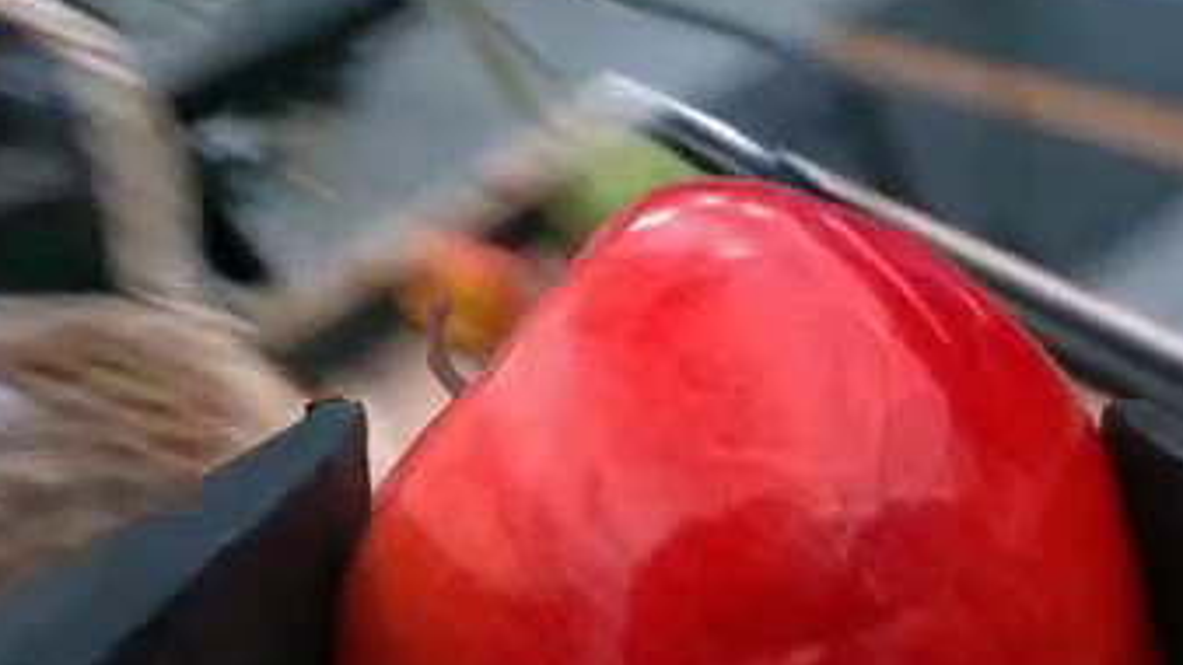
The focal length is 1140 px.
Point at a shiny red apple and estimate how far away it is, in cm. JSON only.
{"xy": [740, 530], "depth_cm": 7.9}
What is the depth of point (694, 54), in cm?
334.0
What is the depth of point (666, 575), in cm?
7.8
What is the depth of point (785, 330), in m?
0.088
